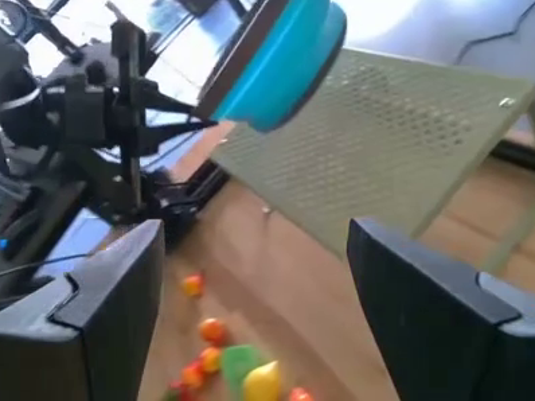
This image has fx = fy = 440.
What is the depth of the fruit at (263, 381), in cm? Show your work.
Actual size: about 4.2 cm
Endpoints: (243, 381), (280, 381)
Size in pixels = 280 - 243 = 37 px
Distance from the camera = focal length * actual size / size in pixels = 440 * 4.2 / 37 = 49.9 cm
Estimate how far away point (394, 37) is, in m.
2.18
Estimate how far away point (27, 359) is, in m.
0.04
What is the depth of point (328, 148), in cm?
48.7
